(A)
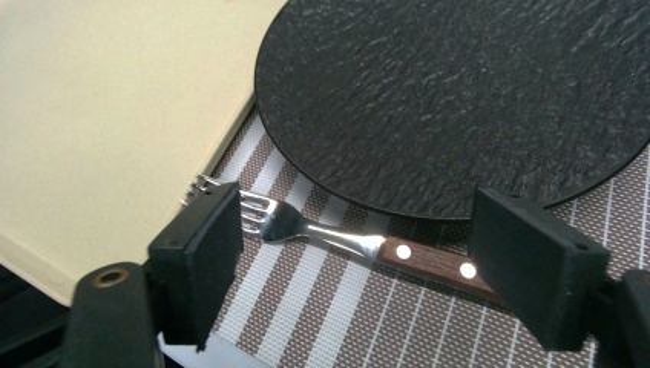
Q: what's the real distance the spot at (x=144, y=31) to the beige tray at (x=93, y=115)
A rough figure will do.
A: Looks like 0.09 meters.
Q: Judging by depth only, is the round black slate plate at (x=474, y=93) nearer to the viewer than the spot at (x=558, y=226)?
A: No.
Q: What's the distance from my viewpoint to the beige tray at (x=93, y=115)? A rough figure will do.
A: 0.24 meters from the camera.
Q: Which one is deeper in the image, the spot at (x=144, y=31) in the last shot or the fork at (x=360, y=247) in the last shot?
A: The farther one is the spot at (x=144, y=31) in the last shot.
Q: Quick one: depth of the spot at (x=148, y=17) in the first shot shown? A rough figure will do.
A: It's roughly 0.29 meters from the lens.
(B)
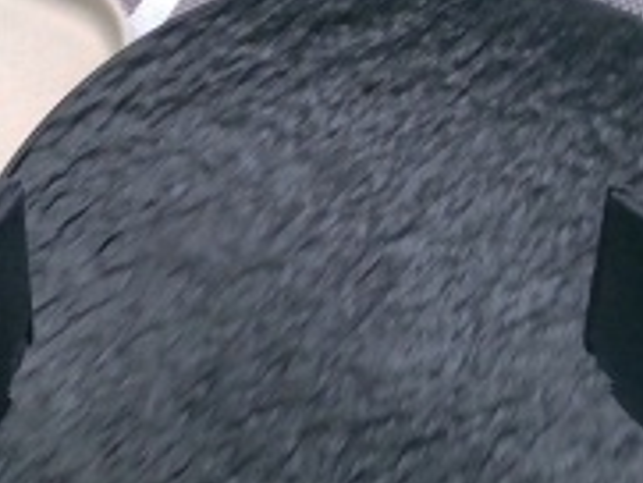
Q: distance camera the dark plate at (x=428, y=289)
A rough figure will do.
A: Depth: 0.18 meters.
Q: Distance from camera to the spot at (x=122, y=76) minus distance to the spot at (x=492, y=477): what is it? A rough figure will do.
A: 0.03 meters farther.
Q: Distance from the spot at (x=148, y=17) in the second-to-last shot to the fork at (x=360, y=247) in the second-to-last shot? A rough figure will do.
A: Best guess: 0.27 meters.
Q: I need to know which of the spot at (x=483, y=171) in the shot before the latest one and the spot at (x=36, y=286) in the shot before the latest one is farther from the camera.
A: The spot at (x=36, y=286) in the shot before the latest one is deeper.
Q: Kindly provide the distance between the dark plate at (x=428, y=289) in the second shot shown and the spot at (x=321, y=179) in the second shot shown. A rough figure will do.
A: Close to 0.04 meters.
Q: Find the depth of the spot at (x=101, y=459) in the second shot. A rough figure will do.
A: About 0.17 meters.
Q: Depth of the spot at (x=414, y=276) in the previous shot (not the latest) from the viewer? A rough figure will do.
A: Approximately 0.15 meters.
